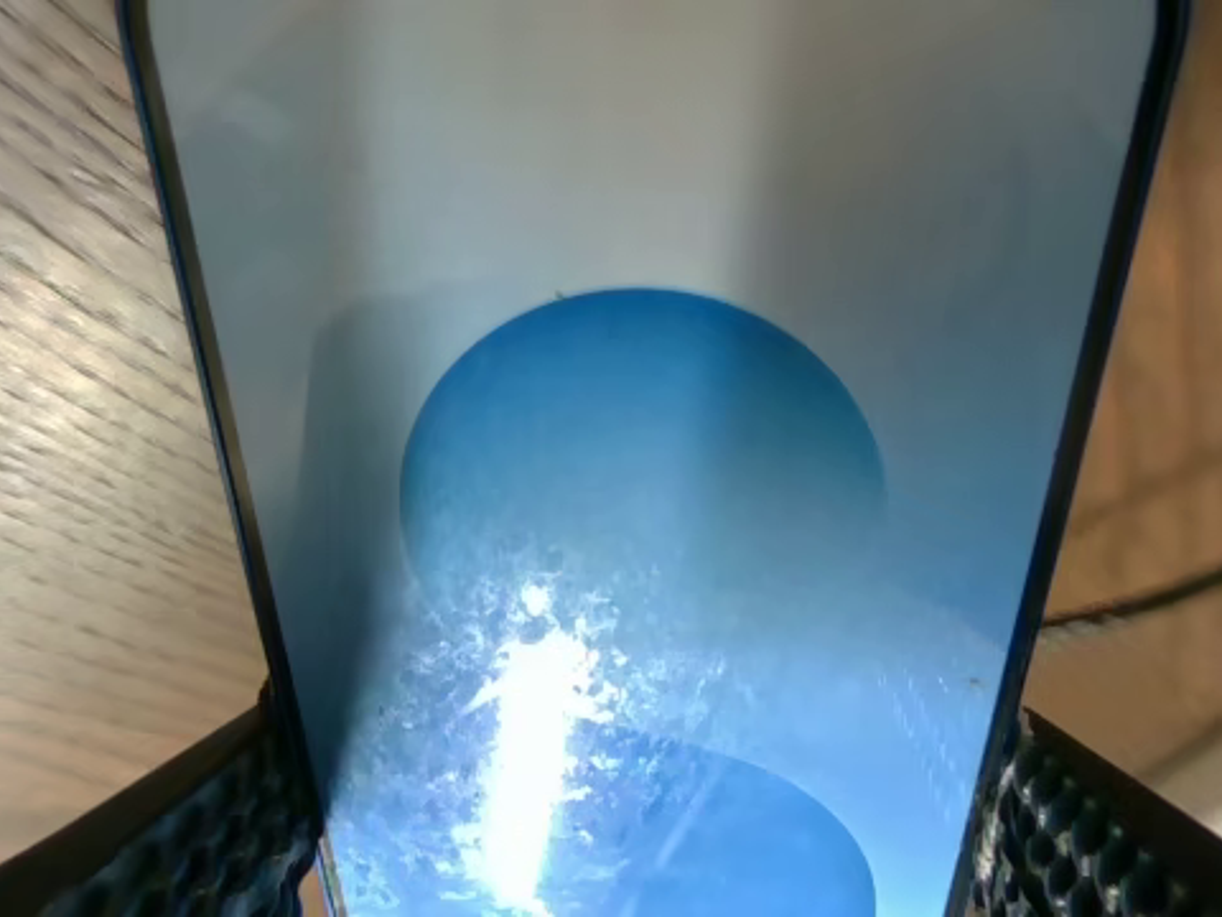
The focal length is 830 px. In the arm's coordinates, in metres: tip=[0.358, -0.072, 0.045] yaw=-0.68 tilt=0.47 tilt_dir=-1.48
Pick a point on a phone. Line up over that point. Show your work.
Phone: at (653, 268)
Going straight down, the gripper lands at: (642, 752)
Gap right in the picture ≈ 0.005 m
Gap up in the picture ≈ 0.056 m
Picture right, in the arm's axes = (cos(yaw), sin(yaw)) = (cos(-0.68), sin(-0.68)) = (0.778, -0.629)
Picture up, in the arm's axes = (-sin(yaw), cos(yaw)) = (0.629, 0.778)
Move = gap right · picture right + gap up · picture up = 0.005 · (0.778, -0.629) + 0.056 · (0.629, 0.778) = (0.039, 0.040) m
Target = tip + move = (0.358, -0.072) + (0.039, 0.040) = (0.397, -0.032) m
Distance to move = √(0.039² + 0.040²) = 0.056 m
Lined up to begin with (within 0.02 m)? 0.056 ≥ 0.02, so no
